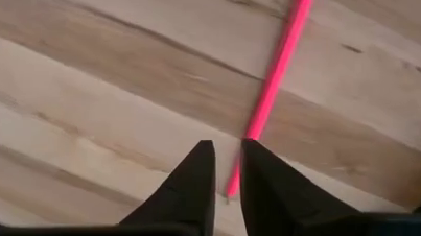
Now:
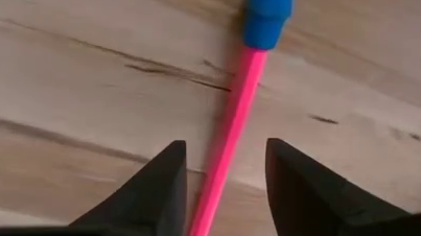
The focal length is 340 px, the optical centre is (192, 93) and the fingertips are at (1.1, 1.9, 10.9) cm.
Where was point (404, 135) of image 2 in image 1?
[412, 67]
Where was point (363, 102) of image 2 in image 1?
[381, 38]
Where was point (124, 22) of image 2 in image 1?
out of view
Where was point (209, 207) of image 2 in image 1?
[266, 104]
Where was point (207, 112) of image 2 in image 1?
[272, 35]
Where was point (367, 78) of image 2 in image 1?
[385, 21]
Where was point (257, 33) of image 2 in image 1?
out of view
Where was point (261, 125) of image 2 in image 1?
[308, 49]
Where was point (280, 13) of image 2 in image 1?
out of view
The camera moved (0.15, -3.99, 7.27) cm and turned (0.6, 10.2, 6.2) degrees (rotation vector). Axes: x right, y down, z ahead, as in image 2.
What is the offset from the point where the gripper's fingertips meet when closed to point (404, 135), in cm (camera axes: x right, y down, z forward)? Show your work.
Same point in image 1: (412, 67)
Lens distortion: small
Corrected for the turn = (412, 67) rotated by (-0.6, -10.2, -6.2) degrees = (331, 54)
Shift in y = 54 - 135 = -81 px
Pixels from centre = 54 - 93 = -39 px
Depth = (focal length * move down - pixels from centre * move ahead) / shift = (340 * (-3.99) - (-39) * 7.27) / (-81) = (-1356.6 - (-283.53)) / (-81) = -1073.07 / (-81) = 13.2 cm
Right of the camera = (x - centre x) * depth / focal length = (404 - 192) * 13.2 / 340 = 8.2 cm
Down from the camera = (y - centre y) * depth / focal length = (135 - 93) * 13.2 / 340 = 1.6 cm
From the fingertips = (right, down, depth) - fingertips = (8.2, 1.6, 13.2) - (1.1, 1.9, 10.9) = (7.1, -0.3, 2.3) cm
Between the fingers? no
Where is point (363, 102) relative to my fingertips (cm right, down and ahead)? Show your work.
Same point in image 1: (381, 38)
Lens distortion: small
Corrected for the turn = (381, 38) rotated by (-0.6, -10.2, -6.2) degrees = (302, 30)
Shift in y = 30 - 102 = -72 px
Pixels from centre = 30 - 93 = -63 px
Depth = (focal length * move down - pixels from centre * move ahead) / shift = (340 * (-3.99) - (-63) * 7.27) / (-72) = (-1356.6 - (-458.01)) / (-72) = -898.59 / (-72) = 12.5 cm
Right of the camera = (x - centre x) * depth / focal length = (363 - 192) * 12.5 / 340 = 6.3 cm
Down from the camera = (y - centre y) * depth / focal length = (102 - 93) * 12.5 / 340 = 0.3 cm
From the fingertips = (right, down, depth) - fingertips = (6.3, 0.3, 12.5) - (1.1, 1.9, 10.9) = (5.2, -1.6, 1.6) cm
Between the fingers? no
